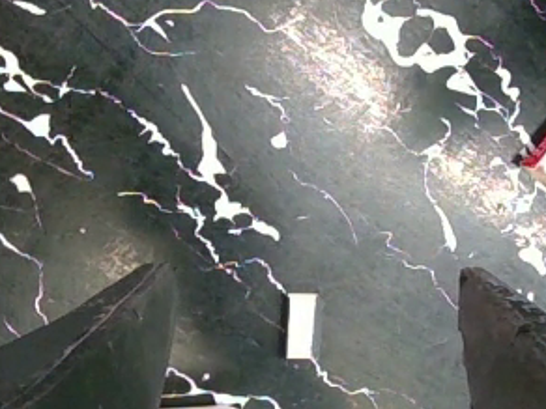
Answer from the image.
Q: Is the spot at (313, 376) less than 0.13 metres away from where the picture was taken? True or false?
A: False
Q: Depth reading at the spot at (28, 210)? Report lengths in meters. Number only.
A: 0.259
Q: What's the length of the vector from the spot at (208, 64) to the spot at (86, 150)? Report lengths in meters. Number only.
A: 0.052
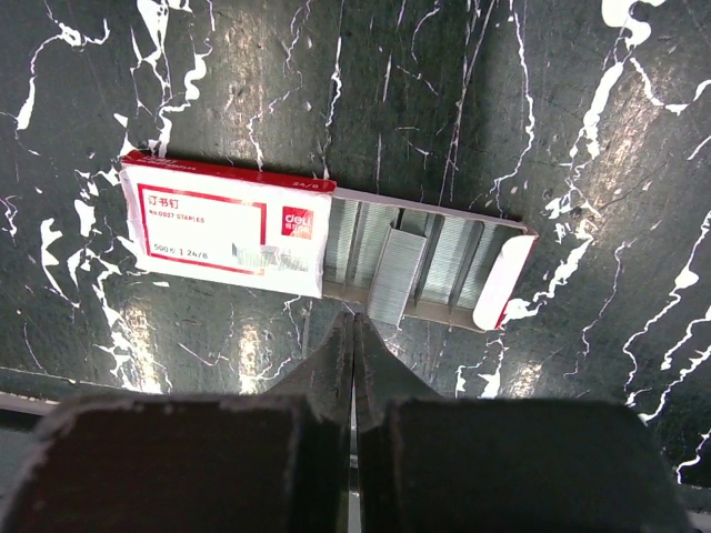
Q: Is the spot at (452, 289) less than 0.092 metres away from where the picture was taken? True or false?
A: False
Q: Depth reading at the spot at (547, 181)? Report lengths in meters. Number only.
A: 0.136
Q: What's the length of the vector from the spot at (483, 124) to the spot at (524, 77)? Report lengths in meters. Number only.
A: 0.017
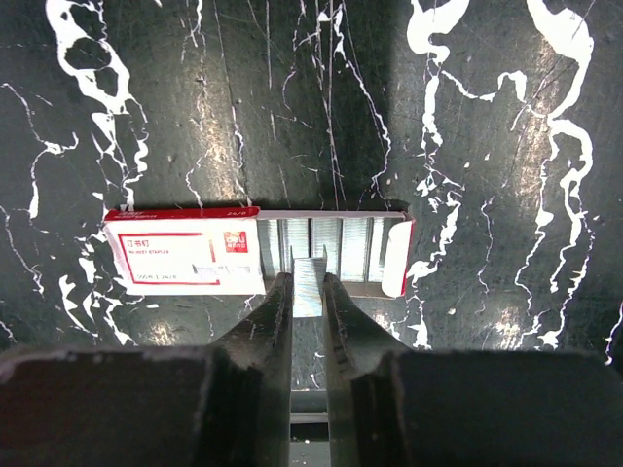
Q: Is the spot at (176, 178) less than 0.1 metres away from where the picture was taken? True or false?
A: False
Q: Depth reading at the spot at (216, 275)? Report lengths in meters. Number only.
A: 0.171
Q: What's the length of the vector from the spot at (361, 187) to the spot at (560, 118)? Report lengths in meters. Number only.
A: 0.080
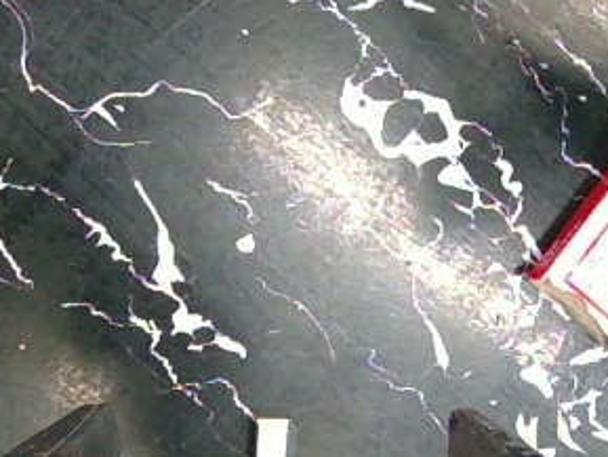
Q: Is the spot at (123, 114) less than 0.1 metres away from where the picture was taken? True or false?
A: False
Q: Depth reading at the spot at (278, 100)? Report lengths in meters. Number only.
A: 0.259
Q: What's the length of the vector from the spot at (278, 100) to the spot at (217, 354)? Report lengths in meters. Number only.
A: 0.082
